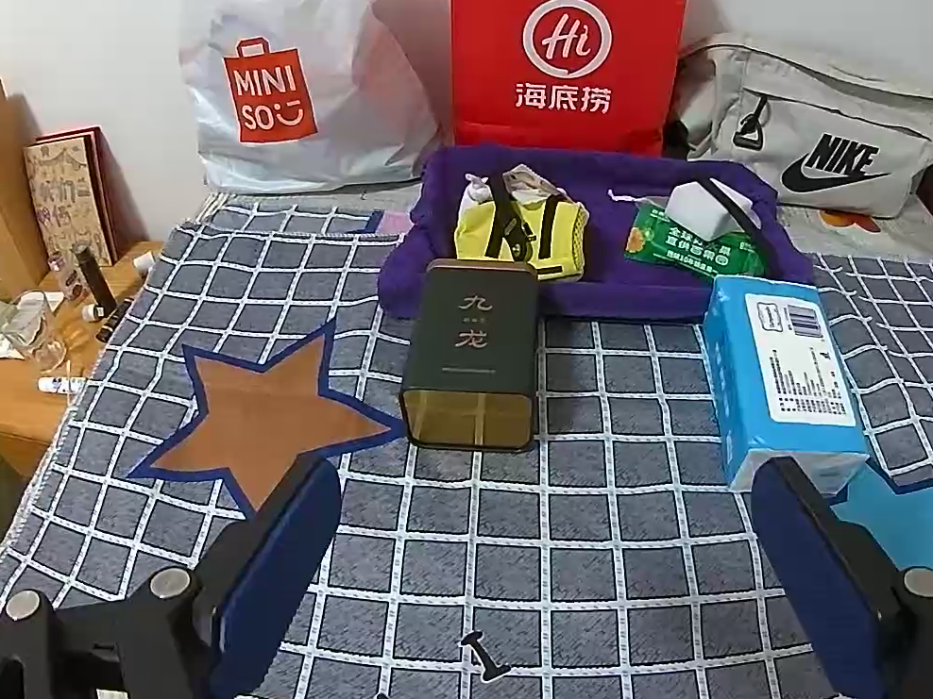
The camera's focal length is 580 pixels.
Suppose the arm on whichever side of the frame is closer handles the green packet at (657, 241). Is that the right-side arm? Yes.
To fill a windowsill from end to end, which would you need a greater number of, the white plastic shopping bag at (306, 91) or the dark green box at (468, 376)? The dark green box.
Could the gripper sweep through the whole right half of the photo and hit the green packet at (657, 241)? Yes.
